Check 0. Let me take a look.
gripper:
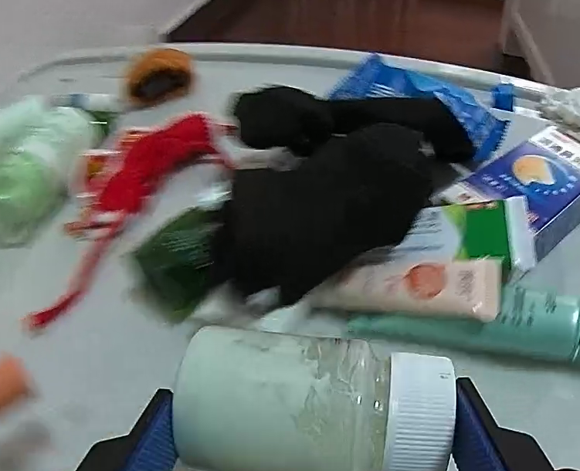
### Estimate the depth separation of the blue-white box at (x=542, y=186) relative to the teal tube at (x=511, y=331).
The blue-white box at (x=542, y=186) is more remote from the camera than the teal tube at (x=511, y=331) by 4.7 centimeters.

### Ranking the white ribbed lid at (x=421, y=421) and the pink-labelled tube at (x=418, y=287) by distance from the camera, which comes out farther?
Ranking the white ribbed lid at (x=421, y=421) and the pink-labelled tube at (x=418, y=287) by depth, the farther comes out as the pink-labelled tube.

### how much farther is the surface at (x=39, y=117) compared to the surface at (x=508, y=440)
The distance from the camera to the surface at (x=39, y=117) exceeds that to the surface at (x=508, y=440) by 21.9 centimeters.

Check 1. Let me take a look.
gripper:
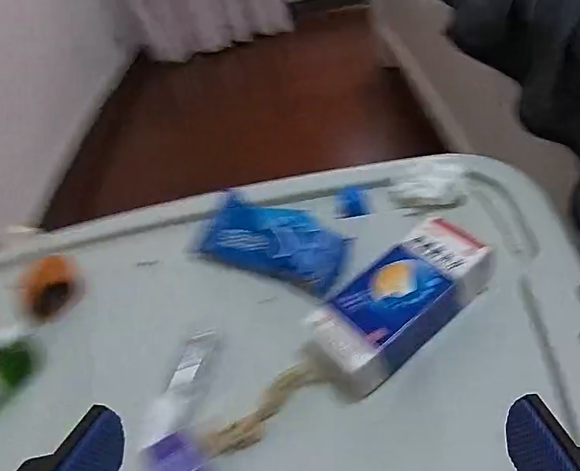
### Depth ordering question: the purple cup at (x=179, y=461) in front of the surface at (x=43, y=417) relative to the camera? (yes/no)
yes

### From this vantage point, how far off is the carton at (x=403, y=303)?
Along the camera's viewing axis, the carton at (x=403, y=303) is 26.2 centimeters out.

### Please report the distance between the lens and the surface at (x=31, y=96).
From the lens, the surface at (x=31, y=96) is about 110.9 centimeters away.

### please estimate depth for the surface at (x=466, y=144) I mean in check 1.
The surface at (x=466, y=144) has a depth from the camera of 73.0 centimeters.

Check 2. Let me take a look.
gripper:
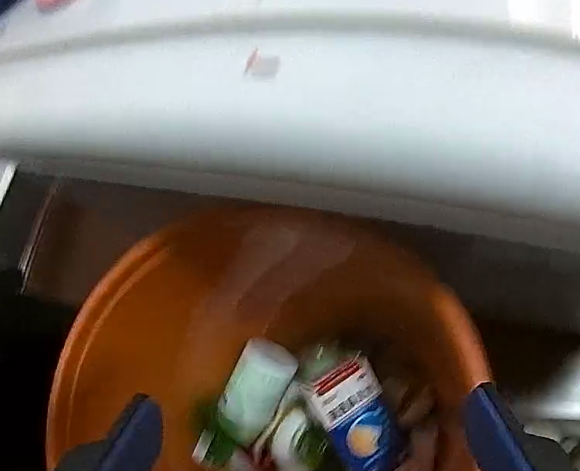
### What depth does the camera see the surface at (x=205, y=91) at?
The surface at (x=205, y=91) has a depth from the camera of 17.4 centimeters.

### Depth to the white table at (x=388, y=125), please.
From where the picture was taken, the white table at (x=388, y=125) is about 14.0 centimeters away.

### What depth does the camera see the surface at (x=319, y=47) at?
From the viewpoint of this photo, the surface at (x=319, y=47) is 16.8 centimeters away.

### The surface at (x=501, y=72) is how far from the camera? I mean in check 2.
The surface at (x=501, y=72) is at a depth of 14.0 centimeters.

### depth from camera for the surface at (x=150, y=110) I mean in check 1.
From the lens, the surface at (x=150, y=110) is about 161.2 centimeters away.

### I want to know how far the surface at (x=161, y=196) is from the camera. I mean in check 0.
From where the picture was taken, the surface at (x=161, y=196) is about 28.5 centimeters away.

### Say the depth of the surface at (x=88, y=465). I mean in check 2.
From the lens, the surface at (x=88, y=465) is about 8.1 centimeters away.

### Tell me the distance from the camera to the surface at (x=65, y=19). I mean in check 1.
The surface at (x=65, y=19) has a depth from the camera of 132.2 centimeters.

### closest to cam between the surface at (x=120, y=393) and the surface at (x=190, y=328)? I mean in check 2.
Comparing how far the surface at (x=120, y=393) and the surface at (x=190, y=328) are from the camera, the nearer is the surface at (x=120, y=393).

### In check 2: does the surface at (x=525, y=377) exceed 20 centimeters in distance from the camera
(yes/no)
yes

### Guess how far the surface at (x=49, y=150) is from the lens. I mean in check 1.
The surface at (x=49, y=150) lies at roughly 117.3 centimeters from the camera.

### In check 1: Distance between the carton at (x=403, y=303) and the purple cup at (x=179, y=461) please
The straight-line distance between the carton at (x=403, y=303) and the purple cup at (x=179, y=461) is 15.7 centimeters.

